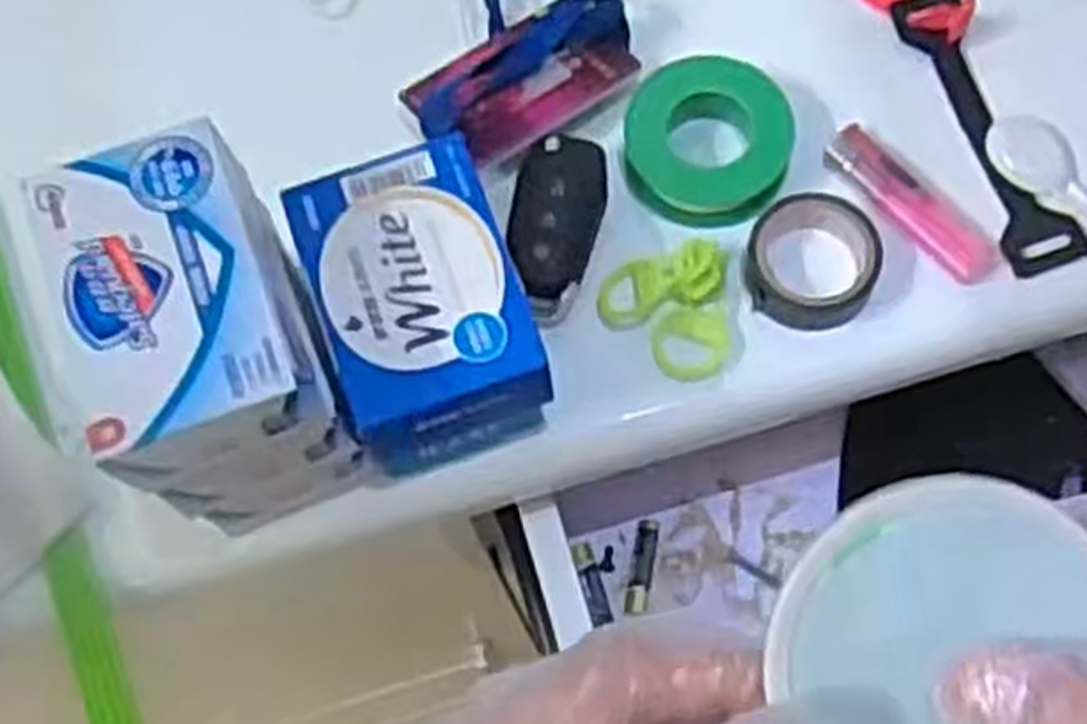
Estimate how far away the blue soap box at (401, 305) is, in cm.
44.4
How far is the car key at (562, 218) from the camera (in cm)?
48.8
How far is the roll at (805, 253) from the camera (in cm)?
48.7
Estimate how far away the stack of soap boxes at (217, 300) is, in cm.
41.7
